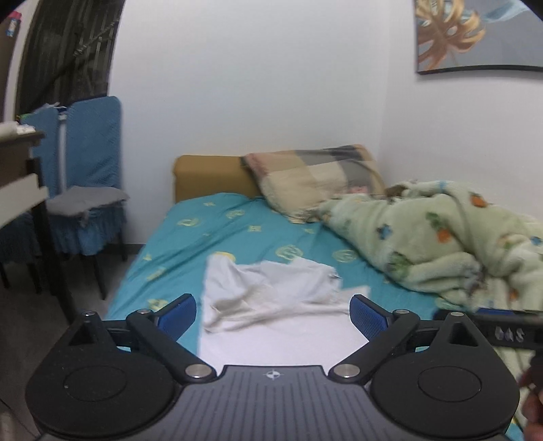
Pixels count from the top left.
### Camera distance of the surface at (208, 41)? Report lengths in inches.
Close to 37.5 in.

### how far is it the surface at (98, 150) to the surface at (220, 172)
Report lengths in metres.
Looks like 0.675 m.

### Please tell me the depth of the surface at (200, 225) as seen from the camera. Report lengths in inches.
About 31.2 in from the camera.

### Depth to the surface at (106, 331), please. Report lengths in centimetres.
Maybe 7.3 cm.

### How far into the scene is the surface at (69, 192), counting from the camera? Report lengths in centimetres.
93.7 cm or so.

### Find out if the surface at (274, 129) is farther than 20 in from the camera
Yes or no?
yes

